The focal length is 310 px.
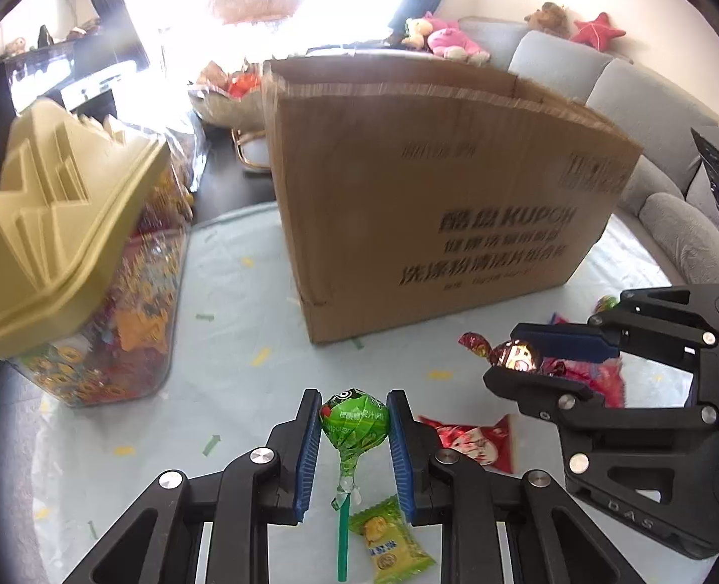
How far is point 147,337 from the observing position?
15.7cm

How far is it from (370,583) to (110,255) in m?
0.212

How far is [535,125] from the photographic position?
0.103m

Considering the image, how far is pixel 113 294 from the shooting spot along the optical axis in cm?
13.4

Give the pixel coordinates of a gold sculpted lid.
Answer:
(57, 220)

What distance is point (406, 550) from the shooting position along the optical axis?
105 mm

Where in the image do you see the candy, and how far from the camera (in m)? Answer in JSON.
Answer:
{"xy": [517, 356], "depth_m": 0.138}

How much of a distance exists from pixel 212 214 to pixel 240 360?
7.46 inches

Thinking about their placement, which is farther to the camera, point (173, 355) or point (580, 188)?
point (173, 355)

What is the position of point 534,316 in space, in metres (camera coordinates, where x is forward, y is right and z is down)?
(0.213, 0.137, 0.017)

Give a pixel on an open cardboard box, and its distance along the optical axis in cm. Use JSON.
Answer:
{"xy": [437, 200], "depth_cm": 12.5}

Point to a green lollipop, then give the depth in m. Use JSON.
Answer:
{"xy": [354, 417], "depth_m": 0.101}

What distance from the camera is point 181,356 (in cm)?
18.3

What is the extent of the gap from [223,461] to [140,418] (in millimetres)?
69

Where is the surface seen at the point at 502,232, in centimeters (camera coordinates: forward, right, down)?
(15.3, 7.7, -3.4)

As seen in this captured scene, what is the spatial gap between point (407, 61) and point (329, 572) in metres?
0.334

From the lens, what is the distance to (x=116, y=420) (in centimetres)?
14.6

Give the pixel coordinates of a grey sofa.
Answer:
(658,110)

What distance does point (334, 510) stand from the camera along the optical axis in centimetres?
12.7

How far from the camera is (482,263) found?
6.70 inches

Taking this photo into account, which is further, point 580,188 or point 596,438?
point 580,188

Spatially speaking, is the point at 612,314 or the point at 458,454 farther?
the point at 612,314

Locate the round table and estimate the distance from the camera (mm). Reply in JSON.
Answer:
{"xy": [237, 390], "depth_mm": 170}
